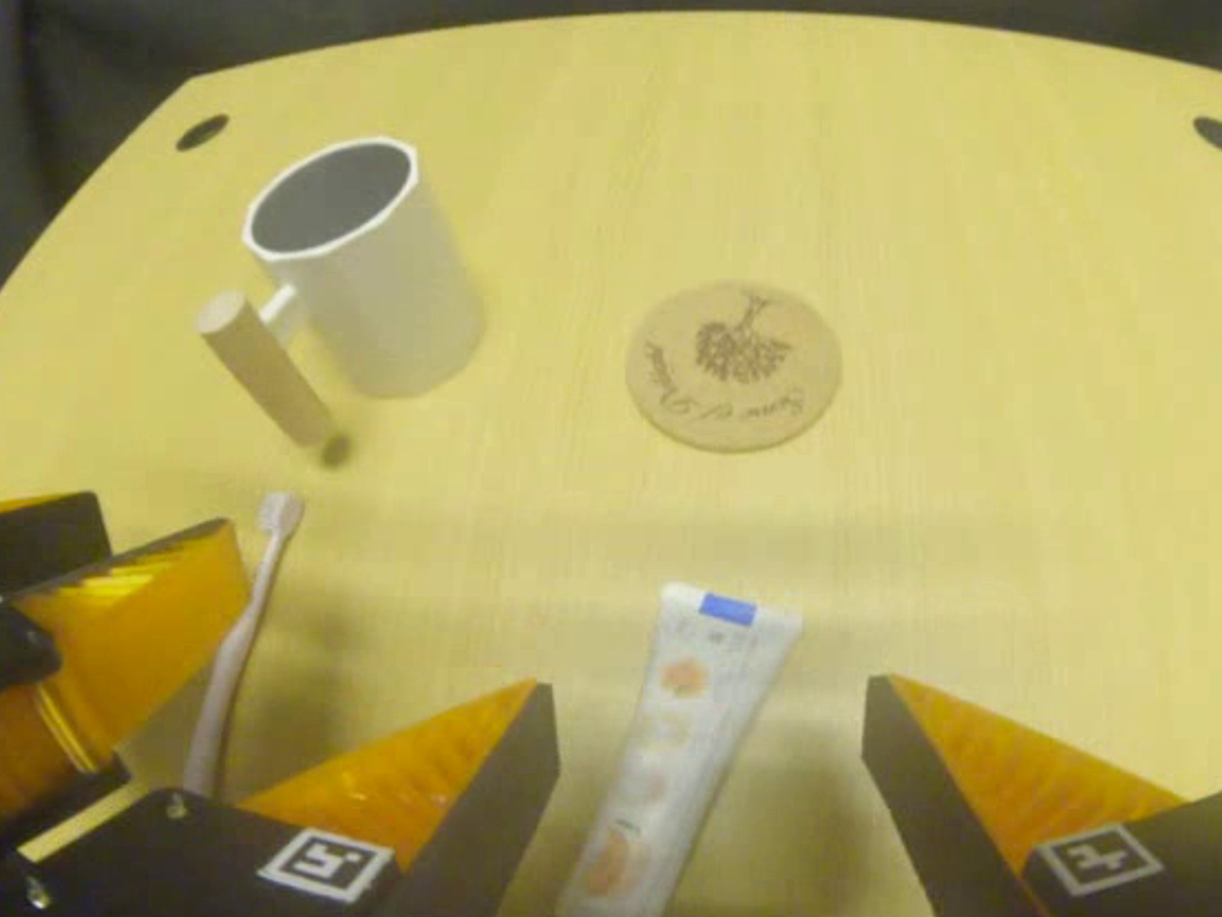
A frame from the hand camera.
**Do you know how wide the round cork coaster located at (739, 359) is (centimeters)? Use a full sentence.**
The width of the round cork coaster located at (739, 359) is 9.3 cm.

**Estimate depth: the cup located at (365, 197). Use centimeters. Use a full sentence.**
In this image, the depth of the cup located at (365, 197) is roughly 27.1 cm.

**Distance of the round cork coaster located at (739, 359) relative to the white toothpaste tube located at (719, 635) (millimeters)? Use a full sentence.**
As the crow flies, the white toothpaste tube located at (719, 635) to the round cork coaster located at (739, 359) is 142 mm.

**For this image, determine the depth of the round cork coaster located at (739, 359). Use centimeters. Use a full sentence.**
Seen from the camera, the round cork coaster located at (739, 359) lies at a depth of 31.5 cm.

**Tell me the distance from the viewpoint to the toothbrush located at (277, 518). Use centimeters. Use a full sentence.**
The toothbrush located at (277, 518) has a depth from the camera of 25.6 cm.

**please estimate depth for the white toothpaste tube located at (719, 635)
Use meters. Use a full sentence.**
From the lens, the white toothpaste tube located at (719, 635) is about 0.221 m away.

